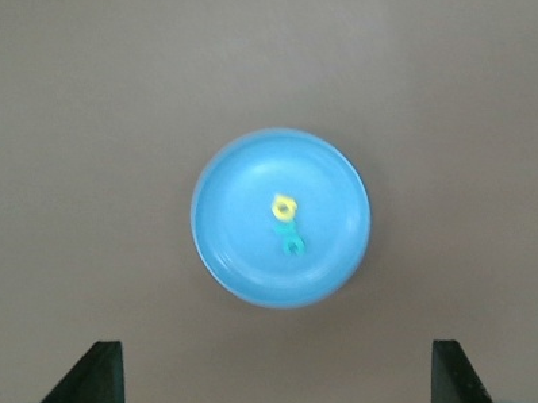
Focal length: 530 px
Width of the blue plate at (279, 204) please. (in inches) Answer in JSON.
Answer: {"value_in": 7.8}
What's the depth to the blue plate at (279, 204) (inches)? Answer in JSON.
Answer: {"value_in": 23.5}
